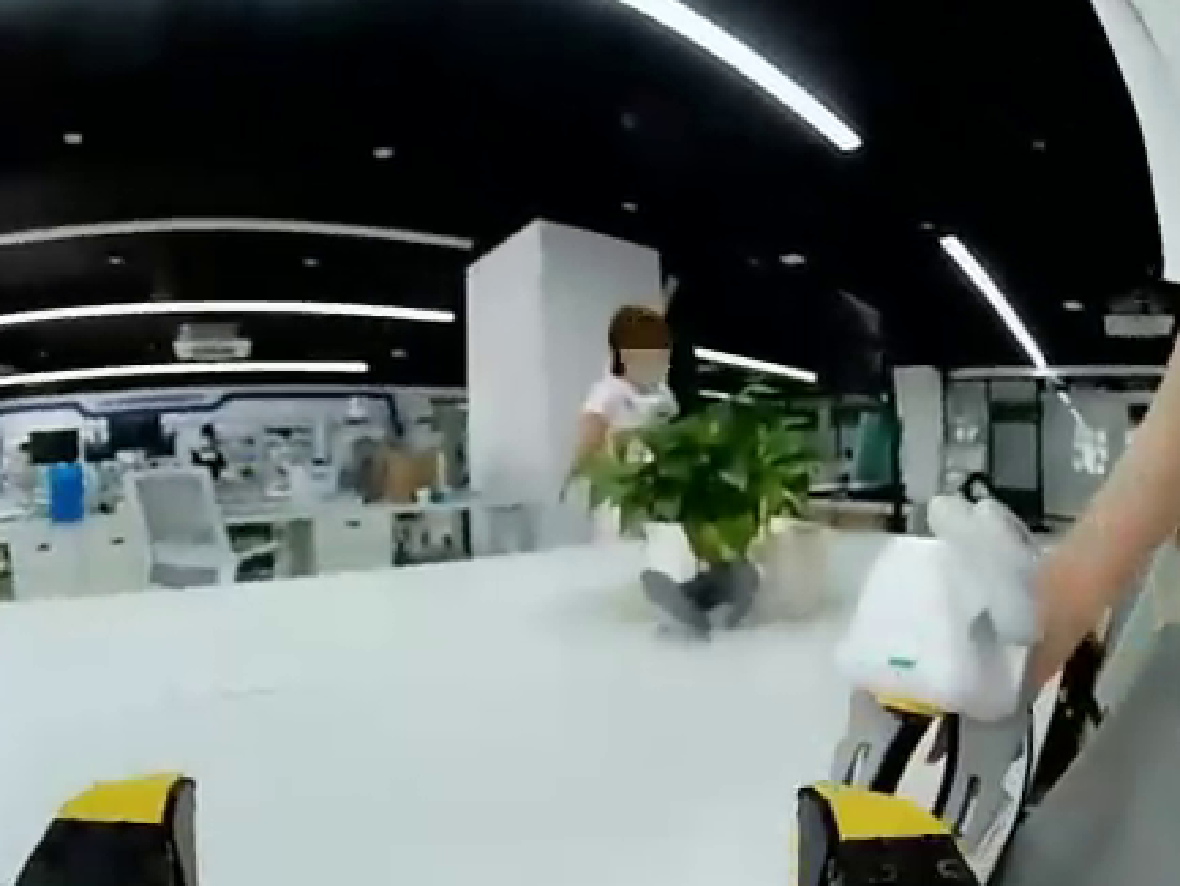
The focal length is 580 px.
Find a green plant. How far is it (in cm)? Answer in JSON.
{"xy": [728, 467], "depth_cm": 73.6}
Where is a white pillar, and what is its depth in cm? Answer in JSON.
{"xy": [546, 290], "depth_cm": 314.9}
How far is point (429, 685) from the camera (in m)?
0.572
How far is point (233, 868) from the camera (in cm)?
26.3
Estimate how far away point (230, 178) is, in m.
2.363
